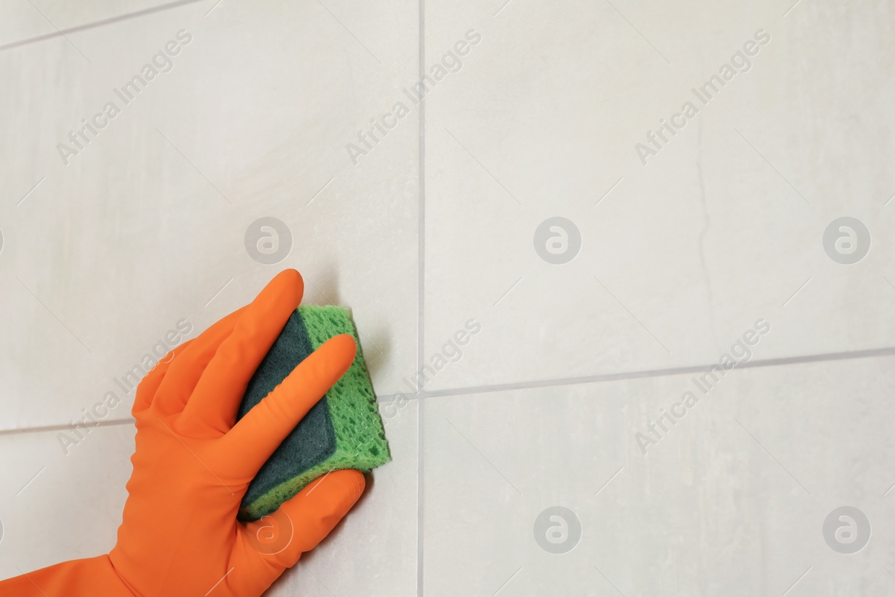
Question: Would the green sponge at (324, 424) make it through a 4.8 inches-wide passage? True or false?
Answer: true

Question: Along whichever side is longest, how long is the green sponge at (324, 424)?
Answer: The longest visible dimension of the green sponge at (324, 424) is 3.5 inches.

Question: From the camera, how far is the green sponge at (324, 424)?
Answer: The image puts the green sponge at (324, 424) at a depth of 16.6 inches.

